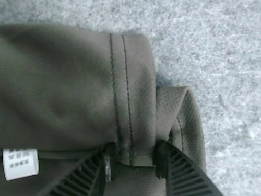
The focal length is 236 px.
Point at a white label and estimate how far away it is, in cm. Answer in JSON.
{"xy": [20, 163], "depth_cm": 11.5}
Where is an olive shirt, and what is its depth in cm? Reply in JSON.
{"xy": [51, 101], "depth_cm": 11.3}
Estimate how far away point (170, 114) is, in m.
0.12
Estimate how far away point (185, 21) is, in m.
0.13
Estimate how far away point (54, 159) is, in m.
0.12
